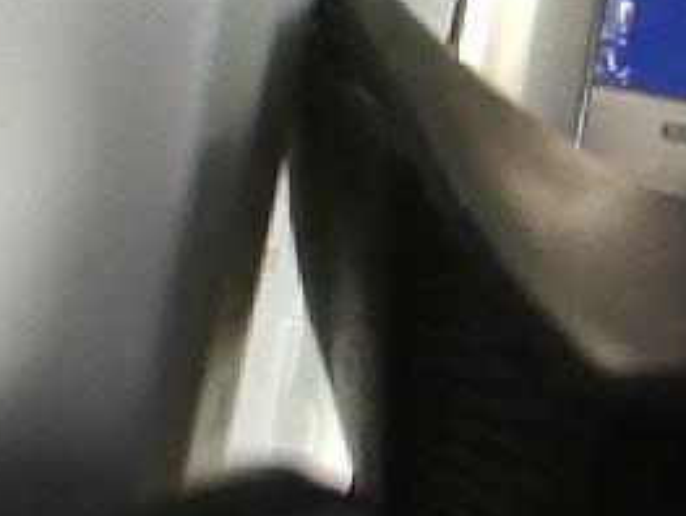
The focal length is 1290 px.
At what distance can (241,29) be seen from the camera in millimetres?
97

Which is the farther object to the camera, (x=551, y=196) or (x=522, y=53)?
(x=522, y=53)

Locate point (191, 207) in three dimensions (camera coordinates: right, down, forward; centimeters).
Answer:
(-1.1, -0.4, 9.3)

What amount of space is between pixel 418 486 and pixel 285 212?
5.8cm

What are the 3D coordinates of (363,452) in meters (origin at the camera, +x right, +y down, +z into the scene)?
(0.002, 0.016, 0.106)

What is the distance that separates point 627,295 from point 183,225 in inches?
1.48

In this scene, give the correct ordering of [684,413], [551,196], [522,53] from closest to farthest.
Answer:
[684,413]
[551,196]
[522,53]

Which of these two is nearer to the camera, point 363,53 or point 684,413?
point 684,413

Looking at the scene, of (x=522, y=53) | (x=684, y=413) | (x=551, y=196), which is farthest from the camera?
(x=522, y=53)

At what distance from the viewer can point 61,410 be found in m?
0.086

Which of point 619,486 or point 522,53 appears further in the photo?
point 522,53

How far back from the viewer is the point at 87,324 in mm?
88

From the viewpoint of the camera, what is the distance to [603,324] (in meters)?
0.062

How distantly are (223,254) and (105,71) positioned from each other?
1.7 centimetres

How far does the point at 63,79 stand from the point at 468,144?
0.028 m

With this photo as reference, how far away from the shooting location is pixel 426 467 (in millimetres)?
86

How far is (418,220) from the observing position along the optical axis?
0.085m

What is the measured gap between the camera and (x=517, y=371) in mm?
65

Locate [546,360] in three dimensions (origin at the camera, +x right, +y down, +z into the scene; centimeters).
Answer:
(1.0, 0.5, 6.1)

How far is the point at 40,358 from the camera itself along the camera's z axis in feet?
0.283

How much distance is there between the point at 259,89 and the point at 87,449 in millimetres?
33

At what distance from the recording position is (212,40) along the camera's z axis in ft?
0.303
